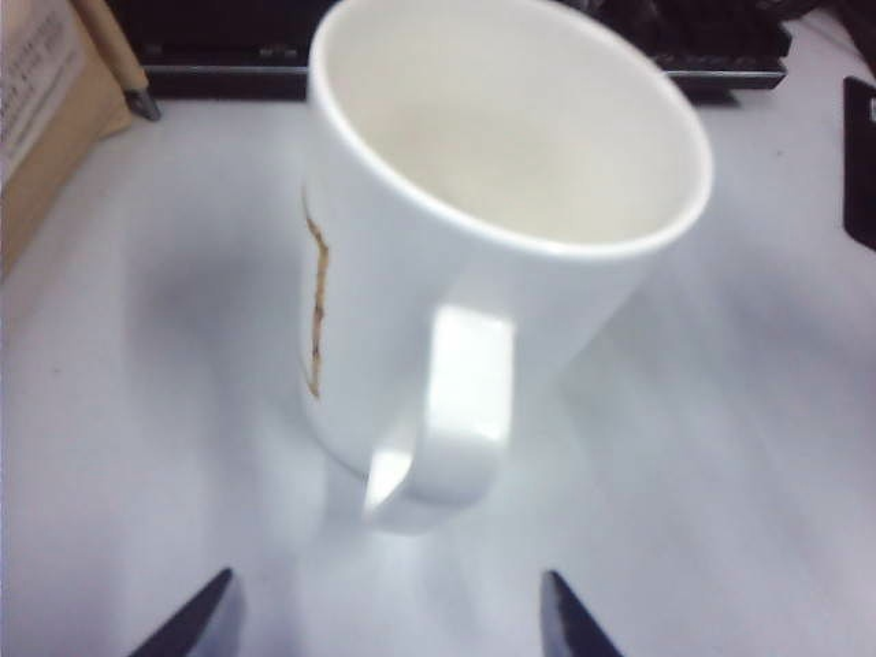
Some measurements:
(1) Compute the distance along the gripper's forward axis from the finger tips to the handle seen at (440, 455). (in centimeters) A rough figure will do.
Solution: approx. 2 cm
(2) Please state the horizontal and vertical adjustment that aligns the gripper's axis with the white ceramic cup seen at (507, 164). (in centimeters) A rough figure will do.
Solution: right by 2 cm, then up by 4 cm
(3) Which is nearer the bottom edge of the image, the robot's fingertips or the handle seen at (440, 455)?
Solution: the robot's fingertips
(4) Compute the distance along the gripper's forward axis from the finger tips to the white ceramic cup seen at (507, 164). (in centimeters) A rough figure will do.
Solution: approx. 10 cm
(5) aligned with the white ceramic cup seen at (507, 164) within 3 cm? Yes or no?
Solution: no
